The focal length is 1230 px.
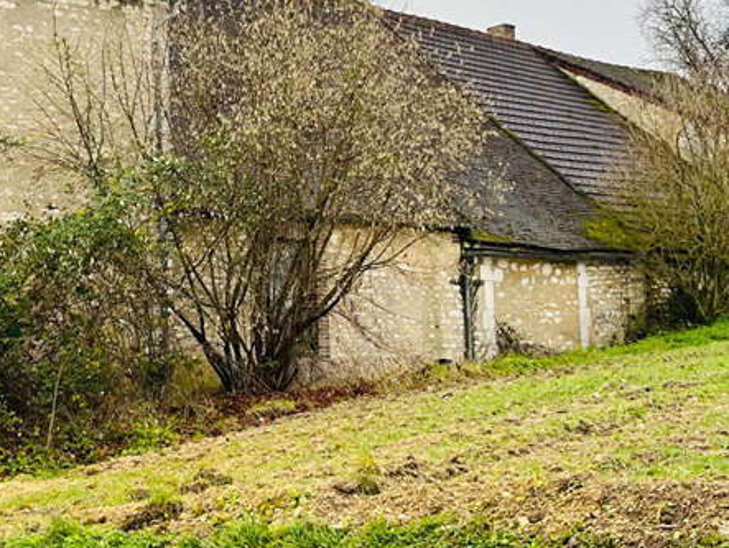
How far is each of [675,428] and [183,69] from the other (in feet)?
33.7

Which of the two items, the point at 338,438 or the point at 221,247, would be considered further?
the point at 221,247

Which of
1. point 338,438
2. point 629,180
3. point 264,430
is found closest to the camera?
point 338,438

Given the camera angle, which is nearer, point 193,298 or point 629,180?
point 193,298

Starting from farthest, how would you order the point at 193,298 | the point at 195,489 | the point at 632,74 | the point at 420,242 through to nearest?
the point at 632,74
the point at 420,242
the point at 193,298
the point at 195,489

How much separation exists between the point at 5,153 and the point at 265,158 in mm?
3310

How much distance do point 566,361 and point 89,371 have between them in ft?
28.0

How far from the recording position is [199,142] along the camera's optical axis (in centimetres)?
1501

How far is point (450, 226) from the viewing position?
18.8 m

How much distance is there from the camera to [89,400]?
13.0 meters

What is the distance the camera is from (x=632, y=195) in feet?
74.4

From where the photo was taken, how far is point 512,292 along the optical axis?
66.1 feet

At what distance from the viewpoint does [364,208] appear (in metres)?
16.2

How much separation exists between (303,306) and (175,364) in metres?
1.97

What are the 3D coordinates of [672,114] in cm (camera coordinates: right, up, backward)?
(559, 294, -2307)

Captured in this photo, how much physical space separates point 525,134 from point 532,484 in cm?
1998

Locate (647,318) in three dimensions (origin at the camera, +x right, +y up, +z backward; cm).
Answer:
(486, -74, -2202)

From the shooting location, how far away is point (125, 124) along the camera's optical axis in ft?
53.1

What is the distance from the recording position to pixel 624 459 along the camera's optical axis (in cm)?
653

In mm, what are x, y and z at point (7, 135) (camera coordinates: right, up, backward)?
(-4566, 1762, -15328)

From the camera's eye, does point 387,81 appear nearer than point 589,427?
No

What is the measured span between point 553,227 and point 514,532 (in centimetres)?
1671

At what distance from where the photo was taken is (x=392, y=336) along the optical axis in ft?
60.1
